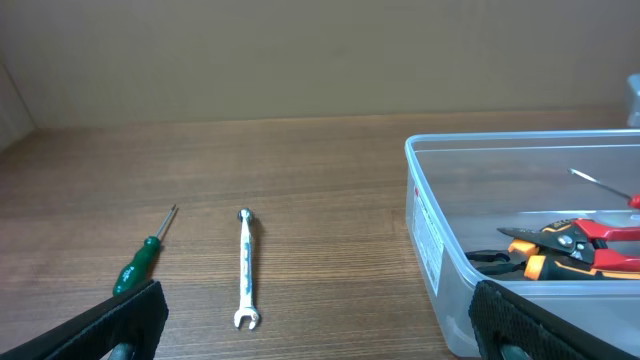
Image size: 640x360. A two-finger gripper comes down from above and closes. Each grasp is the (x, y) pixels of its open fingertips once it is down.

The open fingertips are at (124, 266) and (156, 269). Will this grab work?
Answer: Yes

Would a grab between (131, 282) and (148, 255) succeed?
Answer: No

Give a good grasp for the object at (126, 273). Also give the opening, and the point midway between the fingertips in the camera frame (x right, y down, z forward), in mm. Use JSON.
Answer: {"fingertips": [[124, 264], [161, 264]], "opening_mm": 38, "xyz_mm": [-175, 82, 317]}

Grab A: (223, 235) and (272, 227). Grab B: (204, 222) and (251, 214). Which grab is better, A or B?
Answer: A

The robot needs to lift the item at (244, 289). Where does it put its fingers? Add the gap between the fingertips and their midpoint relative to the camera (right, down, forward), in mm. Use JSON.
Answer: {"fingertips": [[231, 258], [263, 252]], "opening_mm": 32, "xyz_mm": [-73, 74, 322]}

